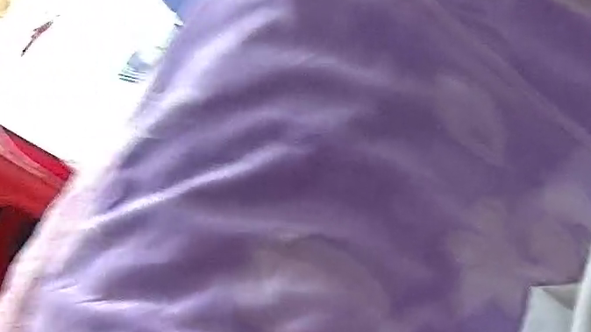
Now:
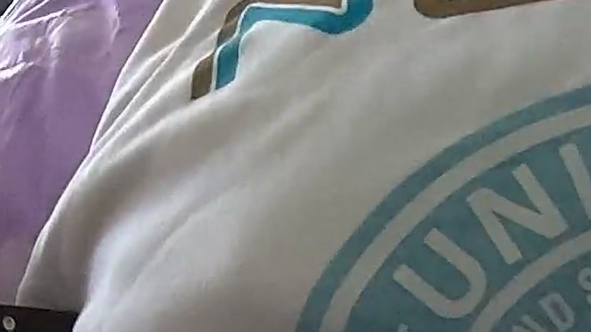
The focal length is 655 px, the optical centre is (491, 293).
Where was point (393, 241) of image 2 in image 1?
out of view
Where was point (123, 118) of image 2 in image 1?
out of view
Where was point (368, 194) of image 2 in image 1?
out of view
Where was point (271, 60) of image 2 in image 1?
out of view
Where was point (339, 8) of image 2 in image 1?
out of view
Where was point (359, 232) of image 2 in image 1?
out of view
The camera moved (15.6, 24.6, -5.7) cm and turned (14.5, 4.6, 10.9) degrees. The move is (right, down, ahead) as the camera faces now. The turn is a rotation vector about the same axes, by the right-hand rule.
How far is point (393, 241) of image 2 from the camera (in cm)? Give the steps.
Same point in image 1: out of view, so can't triangulate
Depth ≈ 12.3 cm
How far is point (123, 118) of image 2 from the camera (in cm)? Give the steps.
Same point in image 1: out of view, so can't triangulate
Depth ≈ 18.0 cm
